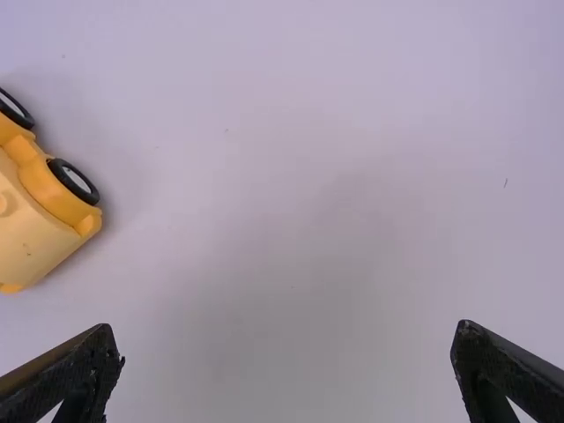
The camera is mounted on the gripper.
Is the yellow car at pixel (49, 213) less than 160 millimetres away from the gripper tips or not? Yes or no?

Yes.

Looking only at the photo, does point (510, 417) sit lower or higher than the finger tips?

Lower.

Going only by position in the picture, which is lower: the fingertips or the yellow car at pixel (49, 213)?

The fingertips.

